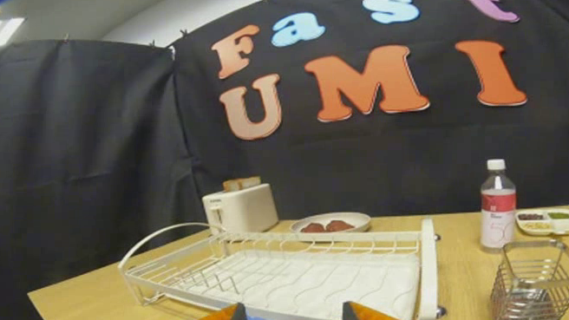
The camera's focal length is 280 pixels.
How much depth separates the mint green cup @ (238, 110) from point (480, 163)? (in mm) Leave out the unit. No mint green cup visible
Where in the image can you see the empty dish rack? (286, 280)
Taking depth into account, what's the distance between point (434, 203) and point (271, 80)? (in mm) Leave out the unit. 710
